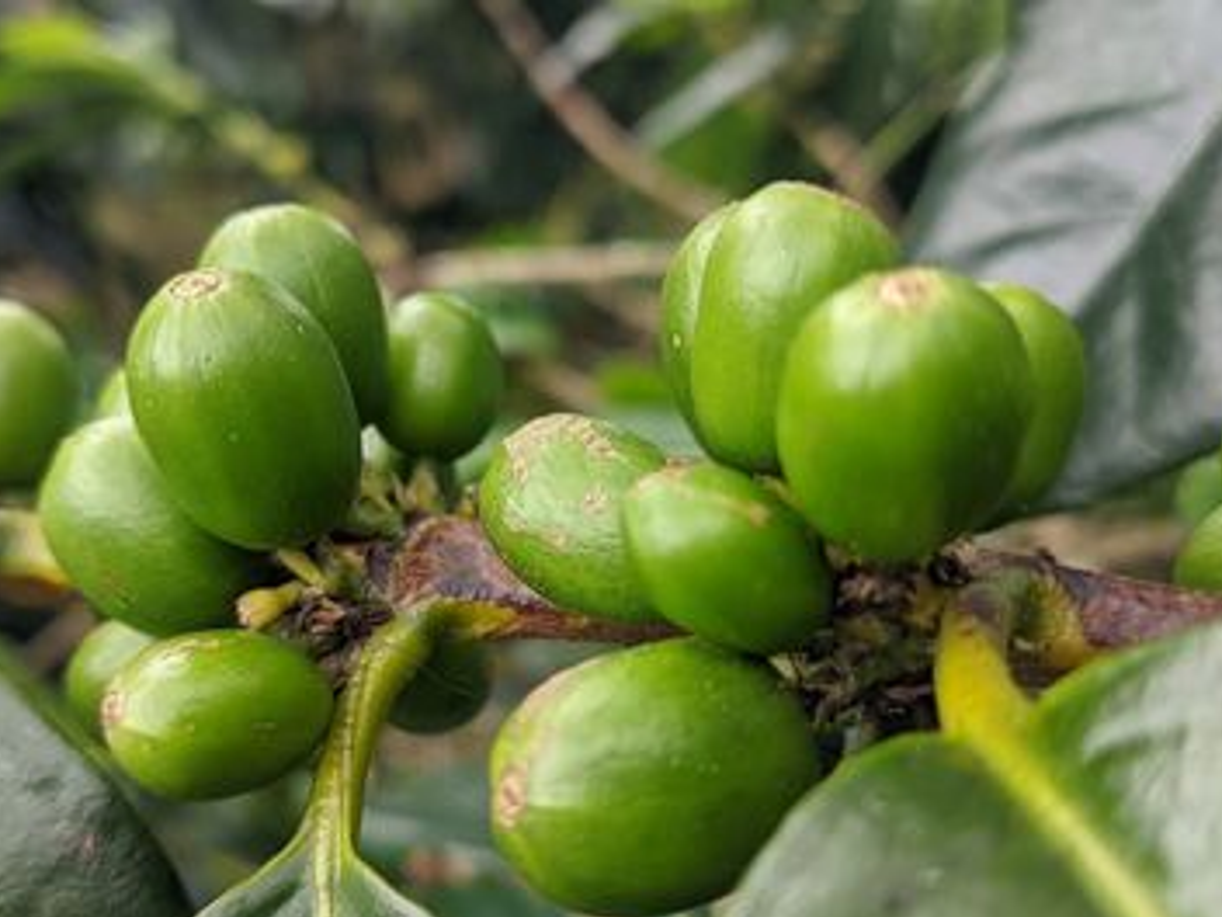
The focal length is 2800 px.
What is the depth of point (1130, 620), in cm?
13.8
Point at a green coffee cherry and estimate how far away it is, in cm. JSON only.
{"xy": [647, 776], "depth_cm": 13.1}
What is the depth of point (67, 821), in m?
0.152
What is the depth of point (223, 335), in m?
0.144
